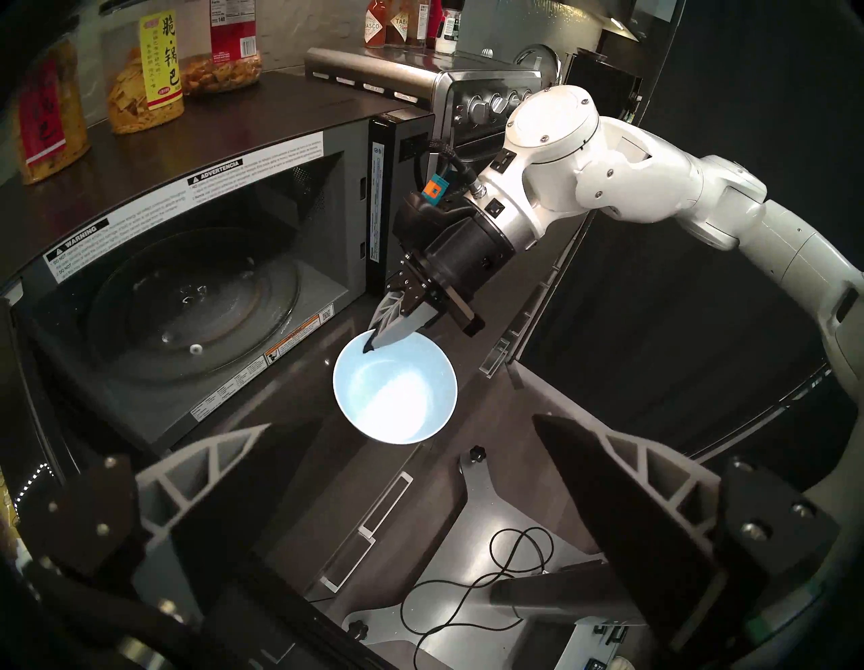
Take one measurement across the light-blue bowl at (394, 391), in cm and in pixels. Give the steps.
True span ~ 12.1 cm
Opposite edges: (333, 385), (457, 390)
Apparent span = sqrt((457 - 333)**2 + (390 - 385)**2) = 124 px
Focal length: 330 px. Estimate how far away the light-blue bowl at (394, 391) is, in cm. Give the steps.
Depth = focal length * true span / apparent span = 330 * 12.1 / 124 = 32.2 cm
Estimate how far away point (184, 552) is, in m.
0.05
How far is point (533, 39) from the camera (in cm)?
128.8
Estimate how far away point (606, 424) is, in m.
1.42
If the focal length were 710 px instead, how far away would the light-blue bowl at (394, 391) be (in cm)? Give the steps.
Depth = focal length * true span / apparent span = 710 * 12.1 / 124 = 69.3 cm
